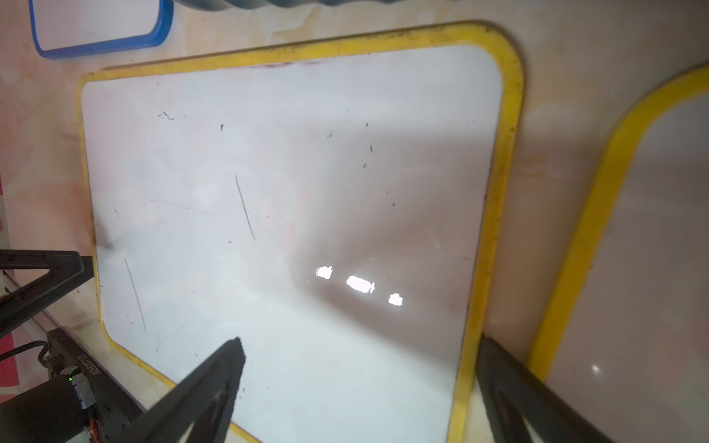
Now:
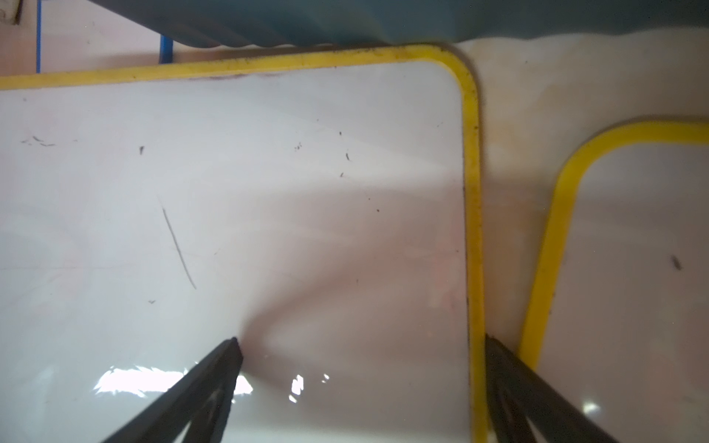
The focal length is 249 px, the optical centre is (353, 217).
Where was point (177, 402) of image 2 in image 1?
on the gripper
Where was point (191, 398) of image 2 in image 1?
on the gripper
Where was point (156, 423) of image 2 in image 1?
on the gripper
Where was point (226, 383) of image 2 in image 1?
on the gripper
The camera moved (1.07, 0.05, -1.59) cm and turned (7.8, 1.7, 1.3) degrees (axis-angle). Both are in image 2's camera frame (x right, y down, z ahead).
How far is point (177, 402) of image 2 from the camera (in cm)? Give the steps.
Match in image 1: it moves with the camera, so can't triangulate
Depth by eye ≈ 6.8 cm
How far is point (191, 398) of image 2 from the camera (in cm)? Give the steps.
Match in image 1: it moves with the camera, so can't triangulate
Depth by eye ≈ 7.3 cm
